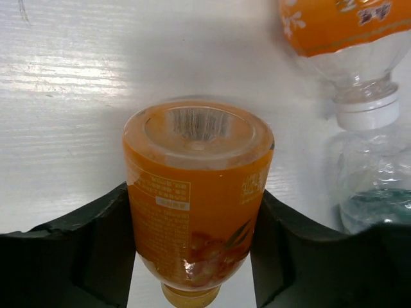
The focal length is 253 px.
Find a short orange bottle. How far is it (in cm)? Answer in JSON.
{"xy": [200, 193], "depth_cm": 8.2}
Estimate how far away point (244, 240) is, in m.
0.096
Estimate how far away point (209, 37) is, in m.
0.141
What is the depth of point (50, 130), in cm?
13.9
